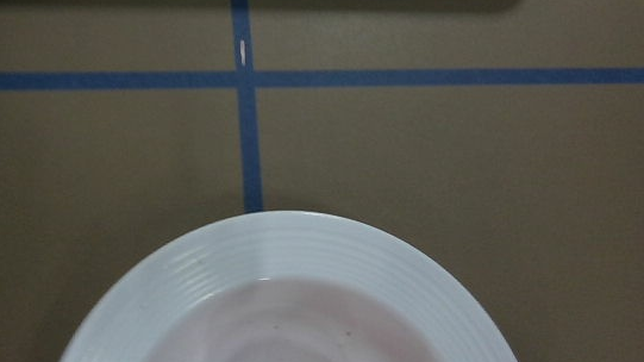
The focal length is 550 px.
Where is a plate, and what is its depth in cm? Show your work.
Location: (258, 299)
Edge pixels: (86, 318), (489, 318)
Span in pixels = 489 − 86 = 403 px
Real span ≈ 18.0 cm
Depth = focal length × real span / span in pixels = 550 × 18.0 / 403 = 24.6 cm
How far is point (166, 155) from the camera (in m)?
0.293
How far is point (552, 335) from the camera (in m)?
0.290
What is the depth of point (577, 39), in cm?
34.1
